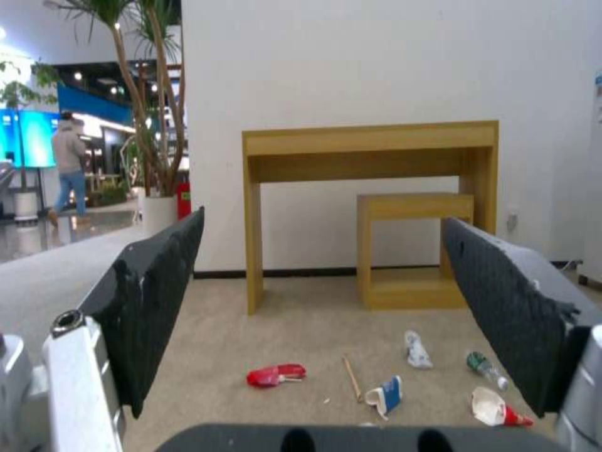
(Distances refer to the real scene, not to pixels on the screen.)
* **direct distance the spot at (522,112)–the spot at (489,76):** 0.3 metres
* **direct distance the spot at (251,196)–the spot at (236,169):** 0.6 metres
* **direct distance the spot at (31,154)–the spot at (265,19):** 5.1 metres
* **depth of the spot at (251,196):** 1.6 metres
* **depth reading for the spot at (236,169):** 2.2 metres
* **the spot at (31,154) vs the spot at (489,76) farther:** The spot at (31,154)
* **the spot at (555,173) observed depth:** 2.1 metres
